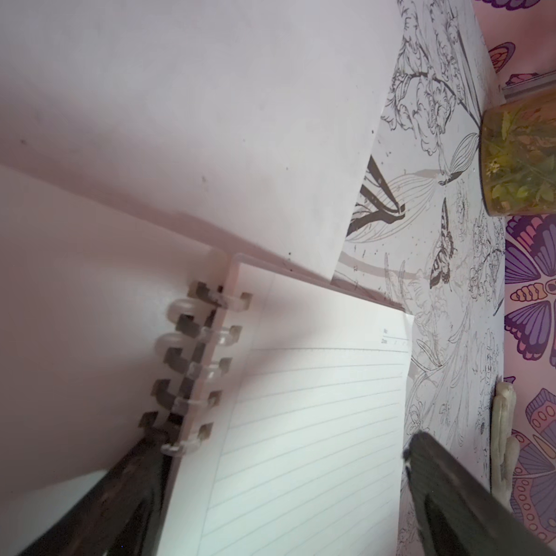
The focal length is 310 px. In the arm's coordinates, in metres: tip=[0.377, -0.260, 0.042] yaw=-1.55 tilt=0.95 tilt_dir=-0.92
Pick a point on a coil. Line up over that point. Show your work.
Coil: at (193, 365)
Spot straight below the gripper: (244, 426)
Offset right in the image: about -0.021 m
Offset up in the image: about 0.023 m
Image right, in the arm's axes = (cos(yaw), sin(yaw)) = (cos(-1.55), sin(-1.55)) = (0.021, -1.000)
Image up, in the arm's axes = (-sin(yaw), cos(yaw)) = (1.000, 0.021)
Move = offset right * image right + offset up * image up = -0.021 * (0.021, -1.000) + 0.023 * (1.000, 0.021) = (0.023, 0.021) m
New position = tip + move = (0.377, -0.260) + (0.023, 0.021) = (0.400, -0.239) m
Length of the move = sqrt(0.023^2 + 0.021^2) = 0.031 m
Lined up before the move (within 0.02 m)? 0.031 >= 0.02, so no
